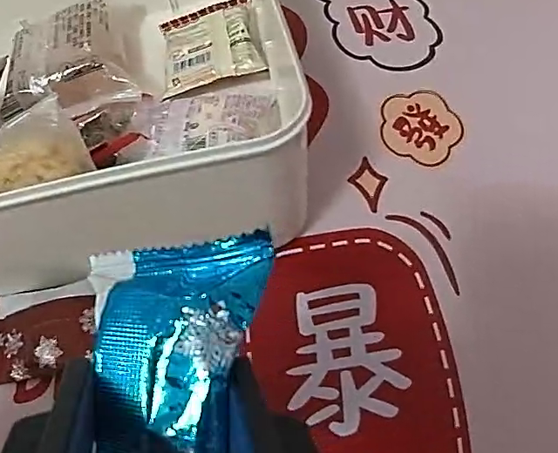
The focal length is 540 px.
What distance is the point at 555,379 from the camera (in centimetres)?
21.3

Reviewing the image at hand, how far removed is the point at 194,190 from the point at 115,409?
0.373ft

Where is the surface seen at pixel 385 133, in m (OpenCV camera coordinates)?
(0.062, -0.052, 0.299)

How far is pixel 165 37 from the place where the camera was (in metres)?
0.359

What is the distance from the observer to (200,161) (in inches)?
7.48

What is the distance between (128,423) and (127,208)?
119 millimetres

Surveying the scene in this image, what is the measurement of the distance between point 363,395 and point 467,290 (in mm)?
71

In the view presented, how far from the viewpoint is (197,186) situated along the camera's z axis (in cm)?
20.6

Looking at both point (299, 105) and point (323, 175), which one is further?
point (323, 175)

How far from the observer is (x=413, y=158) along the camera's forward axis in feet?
0.942

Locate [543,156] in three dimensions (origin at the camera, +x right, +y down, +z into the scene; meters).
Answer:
(0.154, -0.039, 0.277)

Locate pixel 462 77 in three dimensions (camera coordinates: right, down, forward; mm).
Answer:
(120, -93, 317)

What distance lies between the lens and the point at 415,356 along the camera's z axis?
229 mm

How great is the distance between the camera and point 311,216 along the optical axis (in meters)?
0.275

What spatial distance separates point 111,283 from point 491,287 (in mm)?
189

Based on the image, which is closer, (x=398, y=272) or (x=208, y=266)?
(x=208, y=266)

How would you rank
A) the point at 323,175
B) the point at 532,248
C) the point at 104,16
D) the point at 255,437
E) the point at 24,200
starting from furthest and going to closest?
the point at 104,16, the point at 323,175, the point at 532,248, the point at 24,200, the point at 255,437

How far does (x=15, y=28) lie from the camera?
36.9 centimetres

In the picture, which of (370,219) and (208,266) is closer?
(208,266)

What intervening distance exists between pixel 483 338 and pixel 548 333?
34 mm

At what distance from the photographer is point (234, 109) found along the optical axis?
0.268m

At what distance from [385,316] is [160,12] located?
289mm

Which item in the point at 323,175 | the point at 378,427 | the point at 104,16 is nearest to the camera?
the point at 378,427
